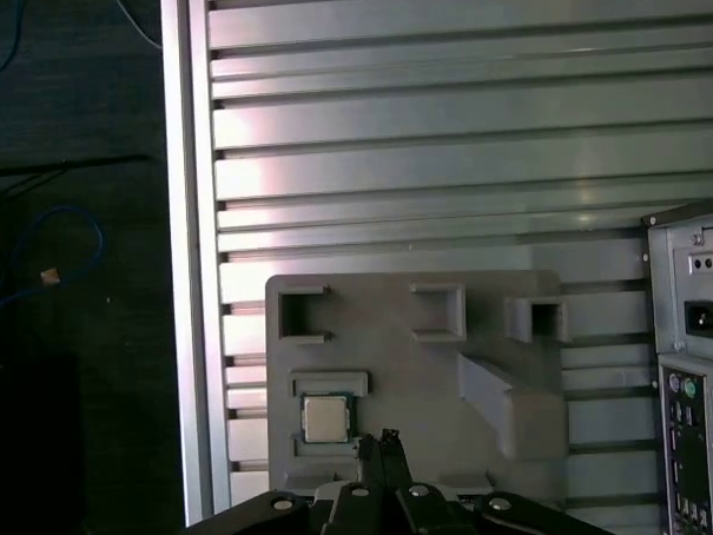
Operator: Distance between the table at 447,164 and the spot at 350,398 please
Robot: Around 19.0 cm.
Operator: Quick one: the spot at 147,414 nearer the lens than the holder at 482,306? Answer yes or no.
Robot: No.
Operator: How far is the table at 447,164 from where the picture was taken?
Robot: Around 35.8 cm.
Operator: Is distance camera to the cpu at 325,420 smaller than 10 cm? Answer yes or no.
Robot: No.
Operator: Give the 3D distance separating the spot at 58,50 and the cpu at 325,420.
Robot: Around 143.1 cm.
Operator: Give the depth of the spot at 626,259 relative to the camera.
Robot: Around 35.1 cm.
Operator: How far off is the spot at 350,398 from whoever took this picture?
Robot: Around 33.3 cm.
Operator: Estimate depth: the spot at 486,7.
Robot: Around 36.3 cm.
